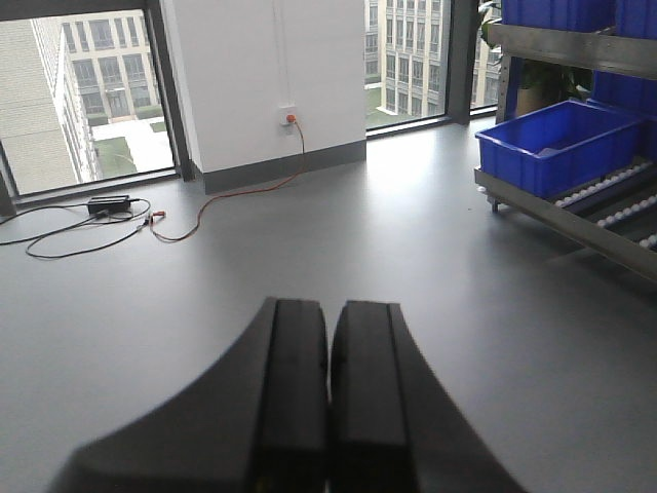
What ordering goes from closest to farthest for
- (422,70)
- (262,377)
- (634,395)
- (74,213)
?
(262,377)
(634,395)
(74,213)
(422,70)

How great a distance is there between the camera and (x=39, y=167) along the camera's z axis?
2.486 meters

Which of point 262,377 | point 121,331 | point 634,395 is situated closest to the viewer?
point 262,377

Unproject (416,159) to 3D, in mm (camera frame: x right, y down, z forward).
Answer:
(567, -356, 2791)

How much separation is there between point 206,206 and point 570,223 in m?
1.550

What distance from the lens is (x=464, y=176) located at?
8.352 ft

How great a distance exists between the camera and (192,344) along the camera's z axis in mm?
1535

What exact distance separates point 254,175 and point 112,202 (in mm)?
699

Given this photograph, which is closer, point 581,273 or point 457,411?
point 457,411

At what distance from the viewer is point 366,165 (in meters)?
2.764

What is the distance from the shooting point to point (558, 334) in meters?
1.472

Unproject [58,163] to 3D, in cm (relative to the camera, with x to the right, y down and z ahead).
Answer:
(-125.8, -29.8, 251.6)

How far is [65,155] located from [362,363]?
273.6 centimetres

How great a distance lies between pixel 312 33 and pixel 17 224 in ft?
5.478

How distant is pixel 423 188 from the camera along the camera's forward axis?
2448 mm

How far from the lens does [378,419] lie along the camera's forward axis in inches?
3.44

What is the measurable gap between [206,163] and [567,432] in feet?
6.275

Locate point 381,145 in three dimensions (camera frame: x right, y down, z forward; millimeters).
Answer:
(408, -475, 3043)

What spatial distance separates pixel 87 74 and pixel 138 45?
0.275 metres

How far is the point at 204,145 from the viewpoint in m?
2.484

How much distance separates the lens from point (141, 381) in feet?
4.627

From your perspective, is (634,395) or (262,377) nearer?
(262,377)
